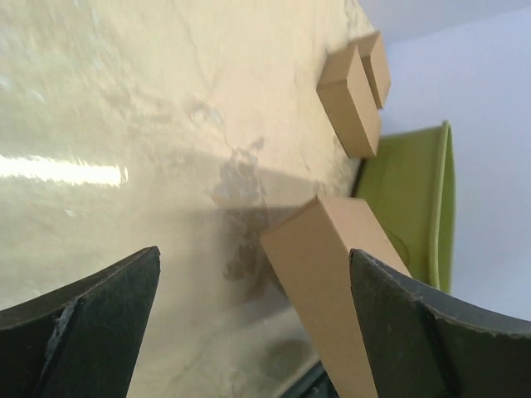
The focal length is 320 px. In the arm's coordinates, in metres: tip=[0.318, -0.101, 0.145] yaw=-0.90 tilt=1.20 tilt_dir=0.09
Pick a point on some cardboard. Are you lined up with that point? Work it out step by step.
Cardboard: at (343, 89)
Where the gripper would land if lowered vertically: (94, 241)
Offset right in the picture ≈ 0.357 m
Offset up in the picture ≈ 0.220 m
Picture right, in the arm's axes = (cos(yaw), sin(yaw)) = (cos(-0.90), sin(-0.90)) = (0.622, -0.783)
Picture up, in the arm's axes = (-sin(yaw), cos(yaw)) = (0.783, 0.622)
Move = offset right × picture right + offset up × picture up = 0.357 × (0.622, -0.783) + 0.220 × (0.783, 0.622) = (0.394, -0.143) m
Goal = tip + move = (0.318, -0.101) + (0.394, -0.143) = (0.712, -0.244) m
Length of the move = √(0.394² + (-0.143)²) = 0.419 m
Lined up (within 0.02 m)? 0.419 ≥ 0.02, so no
